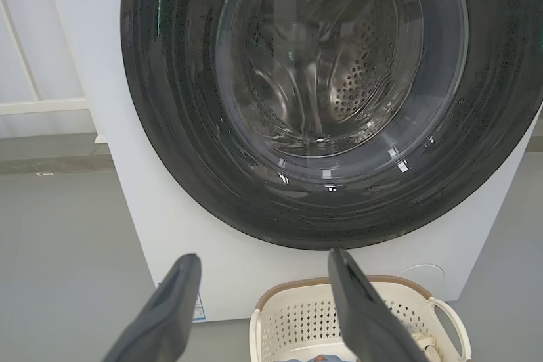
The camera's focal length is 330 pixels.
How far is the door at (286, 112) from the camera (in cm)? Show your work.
Actual size ≈ 46.3 cm
Endpoints: (137, 112), (537, 112)
Size in pixels = 537 - 137 = 400 px
Distance from the camera = focal length × actual size / size in pixels = 330 × 46.3 / 400 = 38.2 cm
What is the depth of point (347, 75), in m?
0.428
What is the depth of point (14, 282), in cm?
73.2
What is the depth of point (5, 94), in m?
1.114
